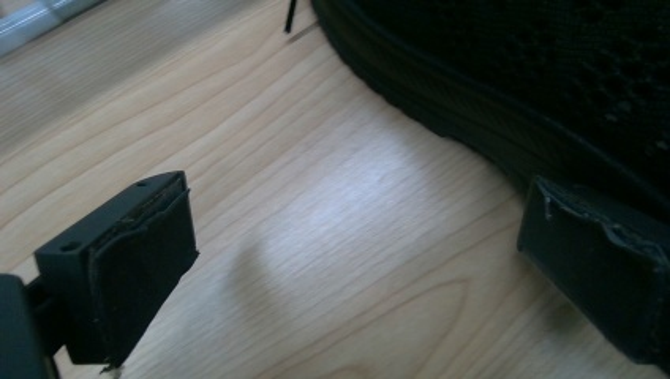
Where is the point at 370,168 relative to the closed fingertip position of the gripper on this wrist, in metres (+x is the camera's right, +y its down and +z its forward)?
(0.003, -0.014, 0.012)

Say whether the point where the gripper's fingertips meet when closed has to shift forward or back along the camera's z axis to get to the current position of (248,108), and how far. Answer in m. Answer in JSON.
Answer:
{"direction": "forward", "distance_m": 0.026}

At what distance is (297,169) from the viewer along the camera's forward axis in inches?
4.96

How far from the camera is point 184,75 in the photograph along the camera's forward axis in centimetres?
14.8

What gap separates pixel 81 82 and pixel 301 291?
0.137 m

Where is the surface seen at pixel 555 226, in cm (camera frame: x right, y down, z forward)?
(5.0, 0.8, 7.6)

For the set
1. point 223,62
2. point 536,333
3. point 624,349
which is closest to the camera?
point 624,349

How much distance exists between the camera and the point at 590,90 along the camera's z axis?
0.074 meters

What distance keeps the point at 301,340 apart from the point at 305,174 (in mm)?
56

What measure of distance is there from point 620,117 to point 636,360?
48 millimetres

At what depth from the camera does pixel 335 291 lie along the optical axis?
0.108m

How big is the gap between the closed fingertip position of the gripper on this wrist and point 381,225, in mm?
8

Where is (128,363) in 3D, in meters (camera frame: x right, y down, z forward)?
(-0.064, 0.055, 0.105)

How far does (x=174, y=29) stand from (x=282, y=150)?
0.088 metres

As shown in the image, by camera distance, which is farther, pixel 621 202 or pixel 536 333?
pixel 536 333

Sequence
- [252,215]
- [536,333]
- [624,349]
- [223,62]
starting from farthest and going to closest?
[223,62], [252,215], [536,333], [624,349]

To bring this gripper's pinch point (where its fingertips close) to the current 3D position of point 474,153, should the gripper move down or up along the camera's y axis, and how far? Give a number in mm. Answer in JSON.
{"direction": "up", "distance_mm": 19}

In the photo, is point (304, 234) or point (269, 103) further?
point (269, 103)

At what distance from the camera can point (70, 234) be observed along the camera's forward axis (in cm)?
6.1

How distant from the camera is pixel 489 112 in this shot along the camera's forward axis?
93 millimetres

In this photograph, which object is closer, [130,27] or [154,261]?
[154,261]

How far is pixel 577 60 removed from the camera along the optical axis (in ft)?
0.244

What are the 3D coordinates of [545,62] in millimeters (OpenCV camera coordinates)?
(49, -29, 79)

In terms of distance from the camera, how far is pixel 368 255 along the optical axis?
11.2 centimetres

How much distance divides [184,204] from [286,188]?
1.71 inches

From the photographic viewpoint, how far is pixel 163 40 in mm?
158
